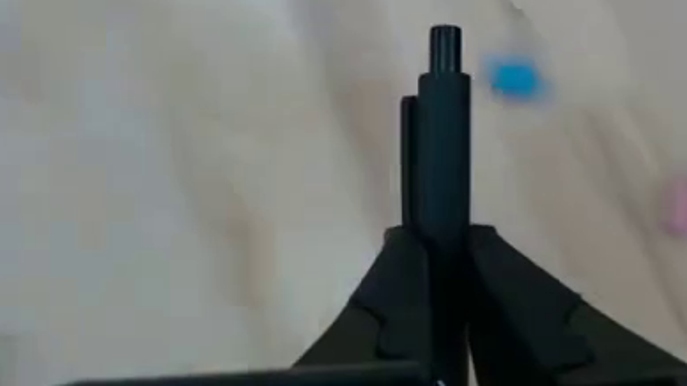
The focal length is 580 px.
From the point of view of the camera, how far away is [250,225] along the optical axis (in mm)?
170

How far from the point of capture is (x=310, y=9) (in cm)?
17.4

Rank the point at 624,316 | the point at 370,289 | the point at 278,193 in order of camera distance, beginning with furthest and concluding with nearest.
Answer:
1. the point at 278,193
2. the point at 624,316
3. the point at 370,289

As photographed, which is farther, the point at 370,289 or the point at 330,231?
the point at 330,231

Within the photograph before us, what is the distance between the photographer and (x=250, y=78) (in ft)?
0.575

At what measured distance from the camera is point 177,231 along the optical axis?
6.85 inches

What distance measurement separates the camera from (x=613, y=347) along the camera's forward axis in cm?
6.1

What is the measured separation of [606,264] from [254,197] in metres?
0.100

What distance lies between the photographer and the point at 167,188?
0.176 metres

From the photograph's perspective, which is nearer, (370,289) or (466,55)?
(370,289)

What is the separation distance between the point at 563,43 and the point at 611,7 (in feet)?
0.058

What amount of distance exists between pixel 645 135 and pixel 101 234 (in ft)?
0.524

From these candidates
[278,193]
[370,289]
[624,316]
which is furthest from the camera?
[278,193]

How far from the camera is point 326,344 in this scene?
66mm

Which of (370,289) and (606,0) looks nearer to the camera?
(370,289)

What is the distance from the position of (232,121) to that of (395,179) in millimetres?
53

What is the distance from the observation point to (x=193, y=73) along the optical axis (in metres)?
0.179

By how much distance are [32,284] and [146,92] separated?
6.6 cm

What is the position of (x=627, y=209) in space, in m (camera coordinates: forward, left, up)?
(0.150, -0.077, -0.005)

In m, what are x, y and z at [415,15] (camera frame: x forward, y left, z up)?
(0.167, -0.022, 0.053)

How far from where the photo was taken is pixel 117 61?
0.606ft

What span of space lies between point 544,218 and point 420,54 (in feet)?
0.194

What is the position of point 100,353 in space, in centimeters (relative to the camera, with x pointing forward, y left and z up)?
(17.4, 6.9, -4.6)
